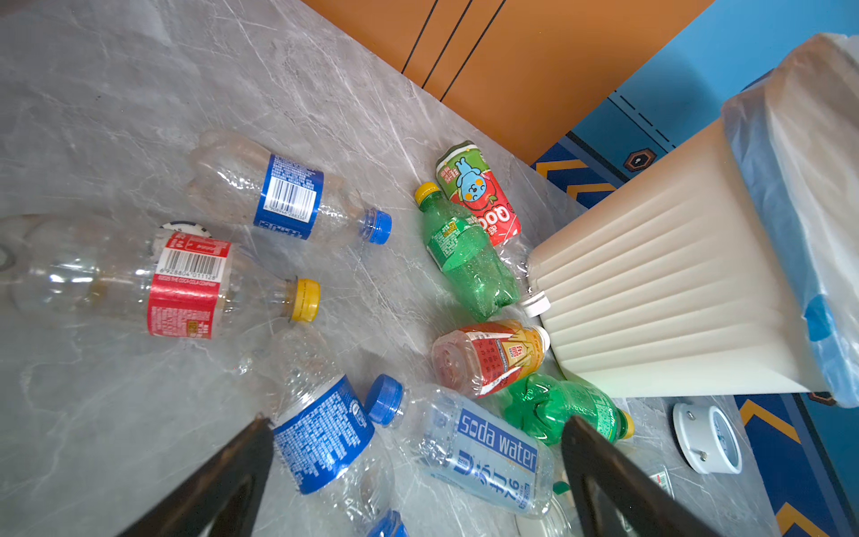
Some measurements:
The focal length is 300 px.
Pulled directly away from the camera, would the white cap at <535, 304> lead the way ahead of the blue-labelled bottle at <248, 187>?
=> yes
If I poke the right side of the white cap at <535, 304>, as seen in the image, does it move closer to the blue-labelled bottle at <248, 187>?
=> yes
If a gripper meant to grasp the leftmost of the blue-labelled bottle at <248, 187> or the white cap at <535, 304> in the image slipped onto the other one, which did it end up grasping?
=> the white cap
Picture a shutter sliding down over the image from the top. Which gets covered first: the white cap at <535, 304> or the blue-labelled bottle at <248, 187>?
=> the blue-labelled bottle
Seen from the wrist camera, if a straight sideways move brings the gripper against the yellow cap at <308, 291>, which side of the yellow cap at <308, 291>, left or right, stays untouched?
=> left
If the camera were rotated 180 degrees about its viewing axis, would the yellow cap at <308, 291> appear to the left of the gripper?
=> no
